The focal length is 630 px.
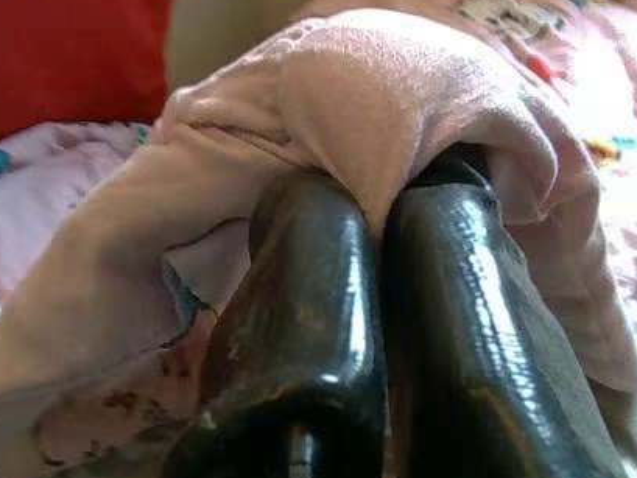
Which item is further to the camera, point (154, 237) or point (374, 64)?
point (154, 237)

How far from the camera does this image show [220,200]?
0.106 metres

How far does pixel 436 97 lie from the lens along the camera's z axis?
8.3 cm

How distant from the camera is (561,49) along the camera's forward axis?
917 millimetres

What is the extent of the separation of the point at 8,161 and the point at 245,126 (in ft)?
2.142

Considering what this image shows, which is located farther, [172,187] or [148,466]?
[148,466]

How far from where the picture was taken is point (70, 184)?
652 millimetres

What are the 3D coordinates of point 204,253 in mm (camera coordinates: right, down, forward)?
(-21, 3, 115)

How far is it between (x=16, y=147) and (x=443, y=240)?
71.7 cm

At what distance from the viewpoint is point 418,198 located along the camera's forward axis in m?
0.070

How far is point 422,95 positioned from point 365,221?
0.072ft

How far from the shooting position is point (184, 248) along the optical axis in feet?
0.378

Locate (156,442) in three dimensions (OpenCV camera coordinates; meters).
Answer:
(-0.117, 0.147, 0.448)

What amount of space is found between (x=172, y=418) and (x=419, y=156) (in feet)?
1.368

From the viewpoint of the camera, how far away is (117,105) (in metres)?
0.826

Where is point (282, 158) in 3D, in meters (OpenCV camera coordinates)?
(-0.006, -0.012, 0.095)

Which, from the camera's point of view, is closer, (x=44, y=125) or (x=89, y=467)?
(x=89, y=467)

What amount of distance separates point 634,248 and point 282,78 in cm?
57.1

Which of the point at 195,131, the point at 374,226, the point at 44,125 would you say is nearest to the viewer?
the point at 374,226

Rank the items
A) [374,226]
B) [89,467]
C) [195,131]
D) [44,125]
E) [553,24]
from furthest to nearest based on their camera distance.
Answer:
[553,24]
[44,125]
[89,467]
[195,131]
[374,226]

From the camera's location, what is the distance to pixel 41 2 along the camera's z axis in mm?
620

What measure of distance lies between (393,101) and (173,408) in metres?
0.411

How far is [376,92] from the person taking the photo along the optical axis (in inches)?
3.20
